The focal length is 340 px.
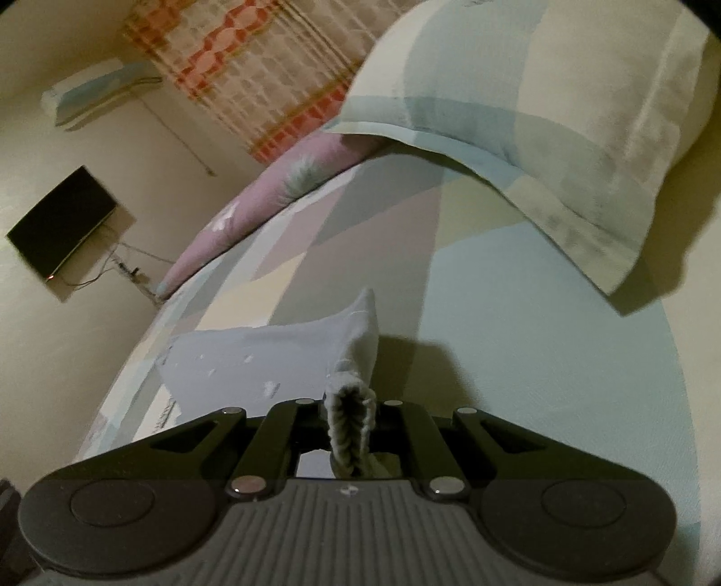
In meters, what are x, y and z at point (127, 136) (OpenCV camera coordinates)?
(-1.770, -1.357, 1.930)

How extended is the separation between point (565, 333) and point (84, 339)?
85.89 inches

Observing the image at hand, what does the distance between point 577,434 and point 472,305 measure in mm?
122

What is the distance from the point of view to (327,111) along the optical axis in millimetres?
2126

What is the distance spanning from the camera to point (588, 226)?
151mm

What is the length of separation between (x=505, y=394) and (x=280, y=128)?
268.3 centimetres

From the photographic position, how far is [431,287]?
0.272m

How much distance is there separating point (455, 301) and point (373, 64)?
476mm

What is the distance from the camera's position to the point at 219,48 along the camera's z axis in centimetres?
180.7

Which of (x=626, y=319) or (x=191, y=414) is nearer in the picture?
(x=626, y=319)

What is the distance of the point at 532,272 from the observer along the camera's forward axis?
209mm

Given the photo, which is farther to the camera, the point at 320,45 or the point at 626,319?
the point at 320,45

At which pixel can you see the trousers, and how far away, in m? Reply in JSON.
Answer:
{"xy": [271, 352], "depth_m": 0.382}

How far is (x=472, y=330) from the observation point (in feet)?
0.705

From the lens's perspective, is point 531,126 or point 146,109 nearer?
point 531,126

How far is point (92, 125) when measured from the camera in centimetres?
167.8

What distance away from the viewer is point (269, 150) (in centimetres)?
250.5

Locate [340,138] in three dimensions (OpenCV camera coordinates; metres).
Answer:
(-0.029, -0.395, 0.702)

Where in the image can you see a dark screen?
[63,226]
